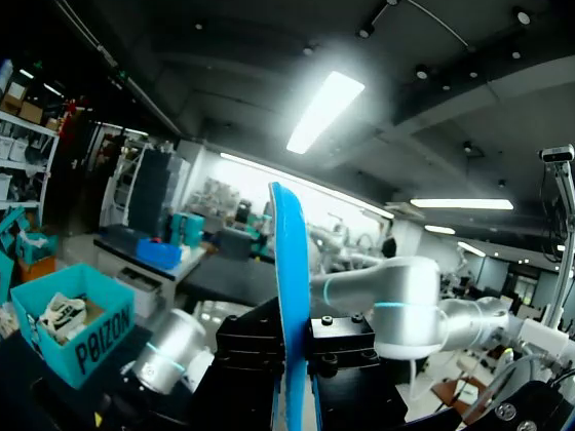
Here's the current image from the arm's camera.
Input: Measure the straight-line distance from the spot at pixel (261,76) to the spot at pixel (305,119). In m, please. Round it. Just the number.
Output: 1.1
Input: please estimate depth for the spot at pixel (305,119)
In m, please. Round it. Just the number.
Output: 2.4
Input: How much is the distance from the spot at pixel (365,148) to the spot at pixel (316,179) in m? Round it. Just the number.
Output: 2.5
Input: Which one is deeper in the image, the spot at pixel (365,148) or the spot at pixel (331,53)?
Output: spot at pixel (365,148)
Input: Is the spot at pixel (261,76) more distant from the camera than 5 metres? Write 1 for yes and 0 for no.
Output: 0
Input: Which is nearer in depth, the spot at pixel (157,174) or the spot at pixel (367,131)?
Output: spot at pixel (157,174)
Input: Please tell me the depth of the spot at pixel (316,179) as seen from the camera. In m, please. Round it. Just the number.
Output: 6.3
